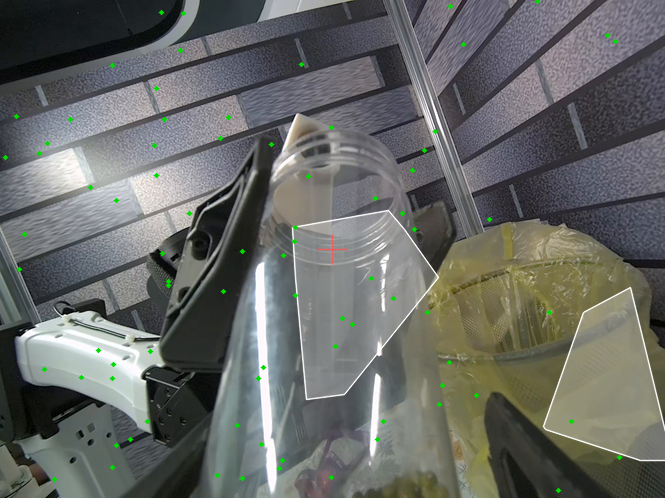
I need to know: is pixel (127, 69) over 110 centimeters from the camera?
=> no
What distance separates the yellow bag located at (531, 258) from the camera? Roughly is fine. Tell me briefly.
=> About 37 centimeters.
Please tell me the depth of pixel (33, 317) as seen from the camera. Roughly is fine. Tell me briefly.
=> Depth: 64 centimeters.
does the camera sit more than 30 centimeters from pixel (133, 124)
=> yes
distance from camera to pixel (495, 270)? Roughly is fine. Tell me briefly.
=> Roughly 40 centimeters.
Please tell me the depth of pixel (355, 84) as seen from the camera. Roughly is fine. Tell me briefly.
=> About 72 centimeters.
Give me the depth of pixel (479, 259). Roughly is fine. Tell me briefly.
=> Roughly 39 centimeters from the viewpoint.
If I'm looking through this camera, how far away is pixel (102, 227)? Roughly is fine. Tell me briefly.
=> About 66 centimeters from the camera.
